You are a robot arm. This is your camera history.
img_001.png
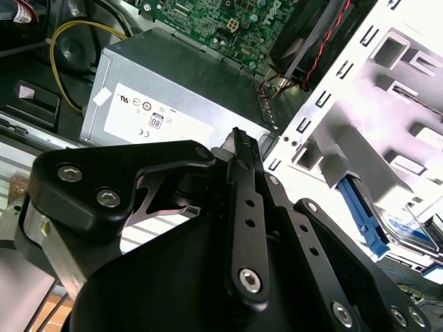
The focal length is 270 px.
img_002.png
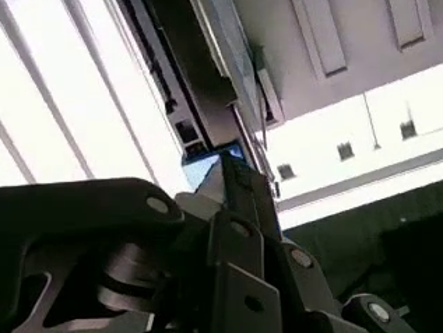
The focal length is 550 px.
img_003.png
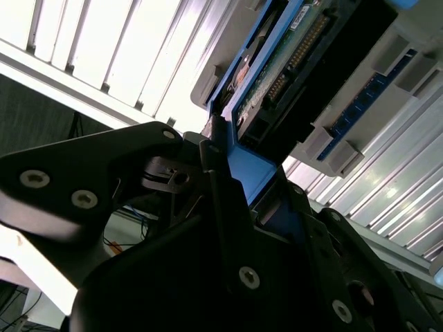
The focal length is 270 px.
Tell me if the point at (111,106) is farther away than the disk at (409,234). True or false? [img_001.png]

false

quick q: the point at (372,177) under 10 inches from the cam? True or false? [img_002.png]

false

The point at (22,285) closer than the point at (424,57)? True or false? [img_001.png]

false

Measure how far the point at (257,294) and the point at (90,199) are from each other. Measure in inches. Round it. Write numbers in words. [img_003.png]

two inches

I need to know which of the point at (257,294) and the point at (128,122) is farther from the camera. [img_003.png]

the point at (128,122)

